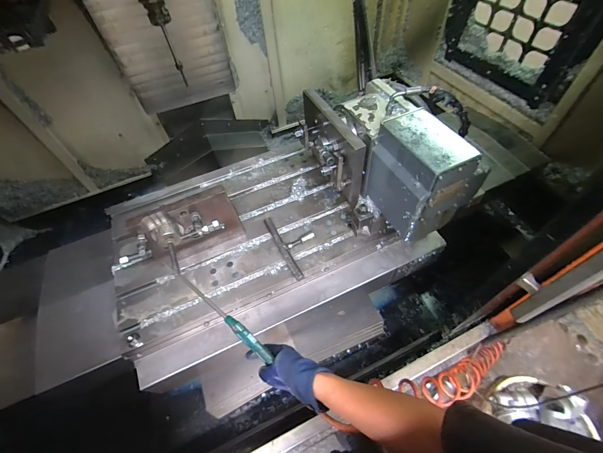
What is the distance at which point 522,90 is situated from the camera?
116.3 centimetres

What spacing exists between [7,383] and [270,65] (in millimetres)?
1568

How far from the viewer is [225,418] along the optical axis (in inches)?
37.52

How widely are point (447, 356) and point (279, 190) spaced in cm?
71.2

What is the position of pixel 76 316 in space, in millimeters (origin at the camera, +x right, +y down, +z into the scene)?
(-635, 252, 810)

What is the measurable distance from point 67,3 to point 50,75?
0.923 ft

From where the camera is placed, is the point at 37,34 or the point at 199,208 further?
the point at 199,208

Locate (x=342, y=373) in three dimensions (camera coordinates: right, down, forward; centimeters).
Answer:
(14.2, 50.8, 99.6)

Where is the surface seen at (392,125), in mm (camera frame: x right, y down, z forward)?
(204, -227, 648)

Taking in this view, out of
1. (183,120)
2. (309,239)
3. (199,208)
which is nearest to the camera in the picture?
(199,208)

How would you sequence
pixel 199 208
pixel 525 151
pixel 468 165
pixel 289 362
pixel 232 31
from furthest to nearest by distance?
pixel 232 31, pixel 525 151, pixel 199 208, pixel 468 165, pixel 289 362

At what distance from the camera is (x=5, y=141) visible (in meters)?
1.206

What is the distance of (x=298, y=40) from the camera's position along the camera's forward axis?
142.2 centimetres

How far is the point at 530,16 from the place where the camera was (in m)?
1.023

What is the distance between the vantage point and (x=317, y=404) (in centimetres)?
46.3

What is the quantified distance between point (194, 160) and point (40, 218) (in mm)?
858

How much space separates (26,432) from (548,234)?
6.376ft

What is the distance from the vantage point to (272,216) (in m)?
0.932

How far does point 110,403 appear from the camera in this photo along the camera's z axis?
0.982 meters

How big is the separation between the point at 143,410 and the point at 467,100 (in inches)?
73.34

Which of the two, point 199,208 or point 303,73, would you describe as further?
point 303,73

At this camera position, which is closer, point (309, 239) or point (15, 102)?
point (309, 239)

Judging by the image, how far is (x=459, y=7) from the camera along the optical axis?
4.056ft
